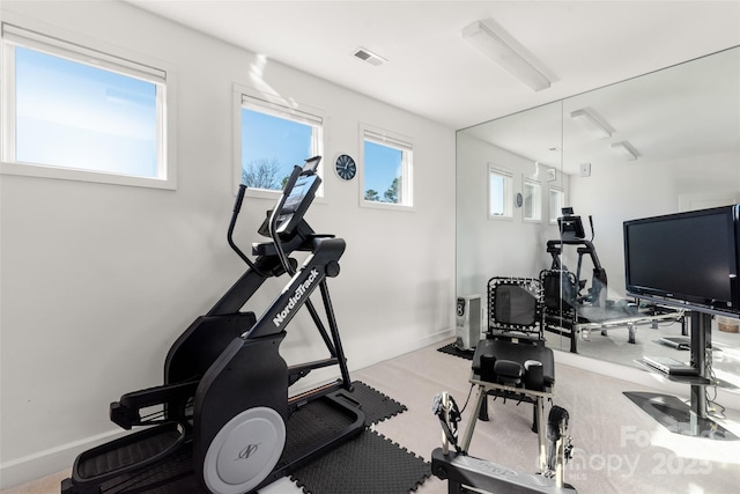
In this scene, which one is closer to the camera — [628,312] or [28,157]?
[28,157]

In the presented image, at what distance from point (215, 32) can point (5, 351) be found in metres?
2.51

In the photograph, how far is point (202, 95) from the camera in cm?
244

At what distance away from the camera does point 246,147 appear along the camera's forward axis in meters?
2.76

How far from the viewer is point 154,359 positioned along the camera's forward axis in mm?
2211

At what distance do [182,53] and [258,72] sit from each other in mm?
584

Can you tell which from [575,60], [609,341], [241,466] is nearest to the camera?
[241,466]

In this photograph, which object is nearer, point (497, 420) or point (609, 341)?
point (497, 420)

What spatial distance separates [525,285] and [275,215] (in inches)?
105

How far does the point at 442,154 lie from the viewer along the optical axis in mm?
4480

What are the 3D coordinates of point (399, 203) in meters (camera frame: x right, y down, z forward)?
(0.38, -0.56, 4.02)

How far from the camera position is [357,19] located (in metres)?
2.30

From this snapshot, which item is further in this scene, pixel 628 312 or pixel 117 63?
pixel 628 312

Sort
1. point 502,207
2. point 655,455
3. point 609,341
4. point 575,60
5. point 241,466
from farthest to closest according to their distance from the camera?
1. point 502,207
2. point 609,341
3. point 575,60
4. point 655,455
5. point 241,466

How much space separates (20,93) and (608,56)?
4365 mm

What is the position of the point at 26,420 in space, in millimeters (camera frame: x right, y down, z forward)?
(-2007, 1012, 1831)

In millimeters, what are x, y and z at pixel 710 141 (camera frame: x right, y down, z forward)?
(2996, -926, 2762)

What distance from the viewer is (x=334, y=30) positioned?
2428mm

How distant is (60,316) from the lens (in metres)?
1.93

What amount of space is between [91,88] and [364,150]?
2333 mm

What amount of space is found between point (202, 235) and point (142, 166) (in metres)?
0.63

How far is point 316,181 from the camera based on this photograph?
2.09 m

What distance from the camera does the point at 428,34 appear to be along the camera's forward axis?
2.47 metres
